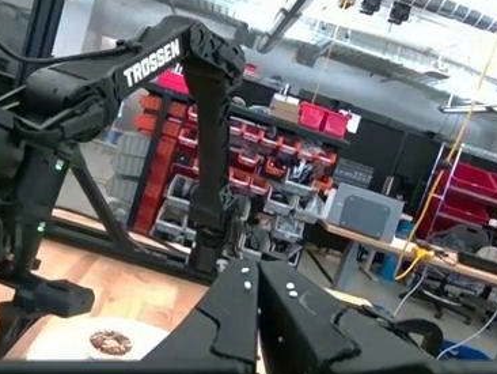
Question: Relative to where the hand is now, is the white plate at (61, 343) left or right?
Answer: Left.

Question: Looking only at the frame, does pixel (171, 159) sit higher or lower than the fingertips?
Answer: Higher.

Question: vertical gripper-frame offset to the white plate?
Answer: Down by 242 mm.

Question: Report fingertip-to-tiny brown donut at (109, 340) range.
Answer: Around 399 mm.

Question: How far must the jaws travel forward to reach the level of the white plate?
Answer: Around 266 mm.

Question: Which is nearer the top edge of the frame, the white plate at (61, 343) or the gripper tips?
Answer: The gripper tips.

